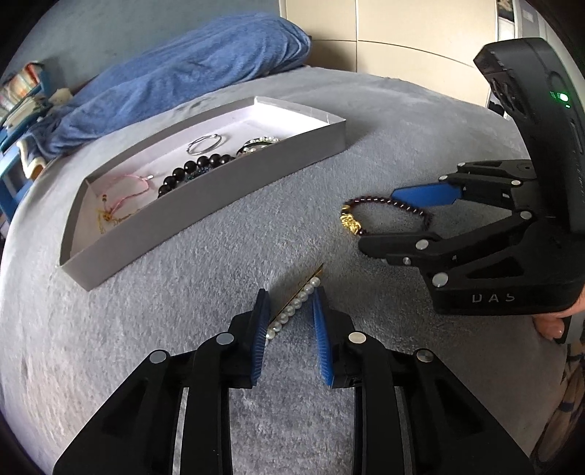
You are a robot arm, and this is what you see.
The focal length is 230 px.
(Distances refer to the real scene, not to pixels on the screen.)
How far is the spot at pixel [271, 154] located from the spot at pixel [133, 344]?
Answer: 17.0 cm.
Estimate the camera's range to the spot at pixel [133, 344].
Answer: 10.2 cm.
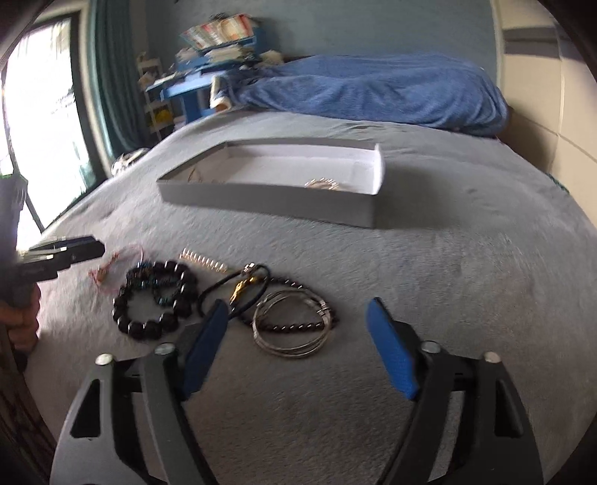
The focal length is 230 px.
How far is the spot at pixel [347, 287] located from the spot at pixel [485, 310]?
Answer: 11.7 cm.
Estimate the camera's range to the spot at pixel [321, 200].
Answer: 21.7 cm.
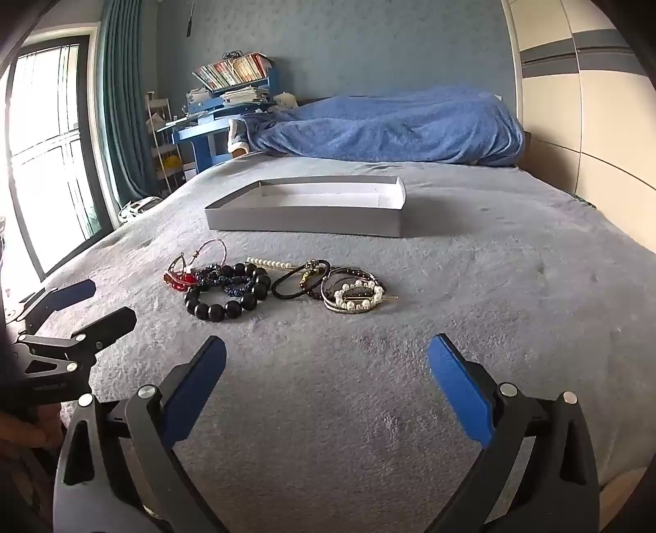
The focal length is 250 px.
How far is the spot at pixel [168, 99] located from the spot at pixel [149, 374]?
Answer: 260.3 cm.
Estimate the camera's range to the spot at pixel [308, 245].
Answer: 30.3 cm.
